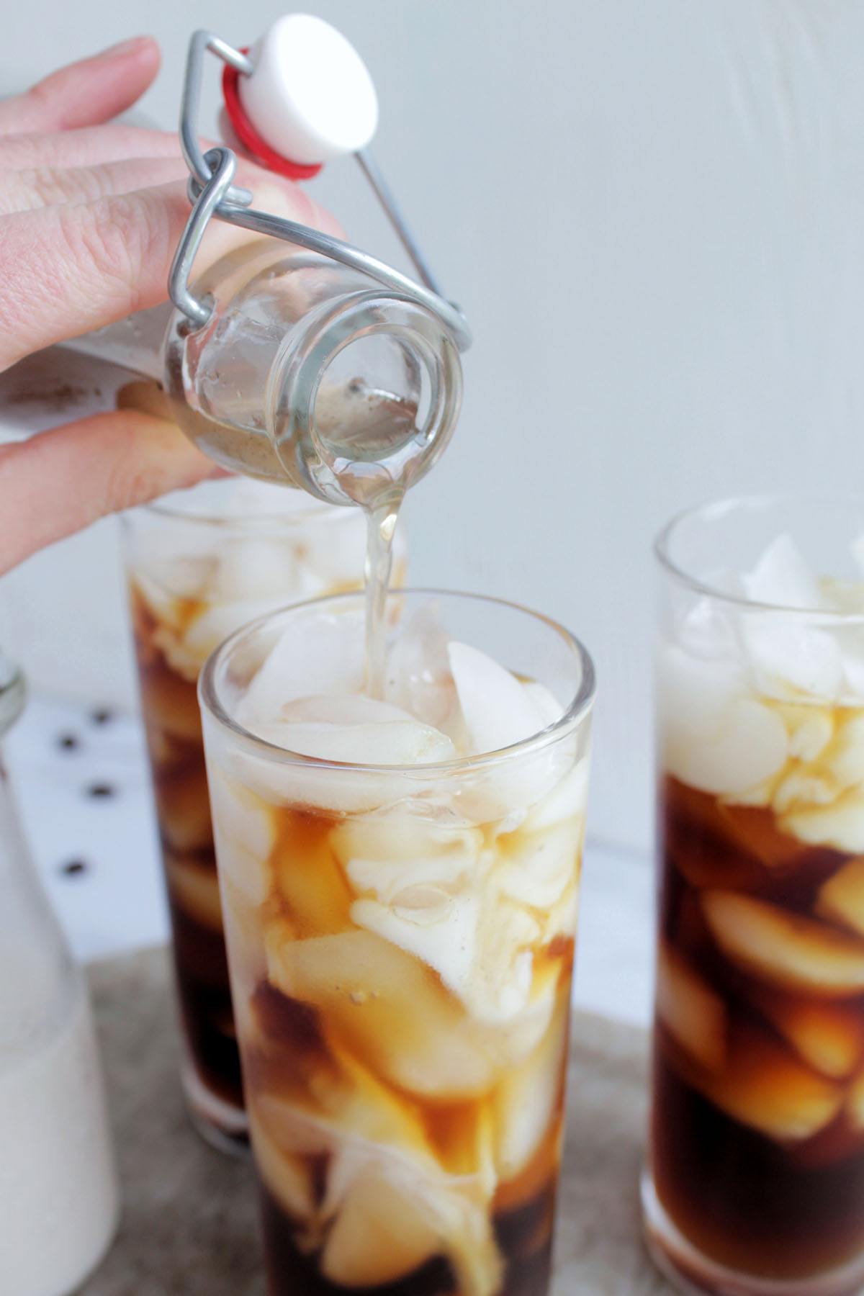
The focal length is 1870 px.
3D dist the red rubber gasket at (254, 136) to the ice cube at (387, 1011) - 14.5 cm
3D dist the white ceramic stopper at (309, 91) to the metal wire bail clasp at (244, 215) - 4.7 cm
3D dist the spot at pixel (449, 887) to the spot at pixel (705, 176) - 20.3 cm
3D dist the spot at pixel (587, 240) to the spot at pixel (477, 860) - 20.5 cm
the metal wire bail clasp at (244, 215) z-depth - 26.4 cm
